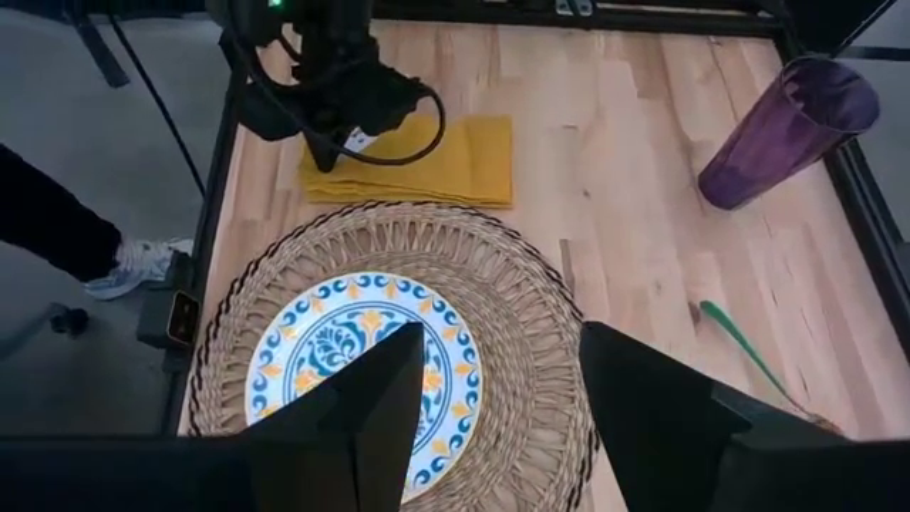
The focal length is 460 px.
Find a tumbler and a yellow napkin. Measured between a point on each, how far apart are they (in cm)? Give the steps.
Tumbler: pixel (762, 147), depth ≈ 44.7 cm
Yellow napkin: pixel (462, 175), depth ≈ 51.6 cm
Difference in the image plane ≈ 29.3 cm
Depth difference = 51.6 − 44.7 = 6.9 cm
Total distance = √(difference in the image plane² + depth difference²) = √(29.3² + 6.9²) = 30.1 cm
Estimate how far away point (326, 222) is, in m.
0.486
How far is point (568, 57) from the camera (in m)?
0.618
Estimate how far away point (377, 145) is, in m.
0.522
